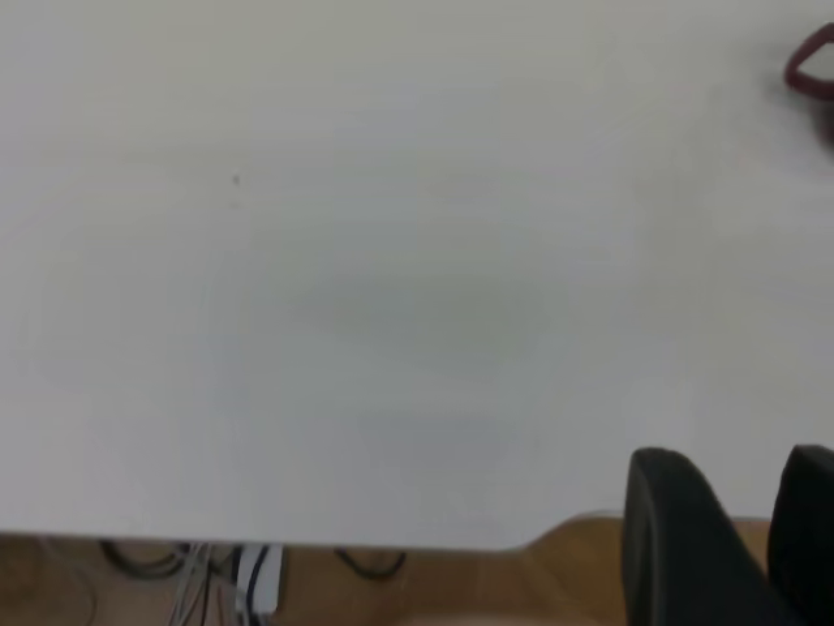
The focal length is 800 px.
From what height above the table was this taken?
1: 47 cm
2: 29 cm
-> 1
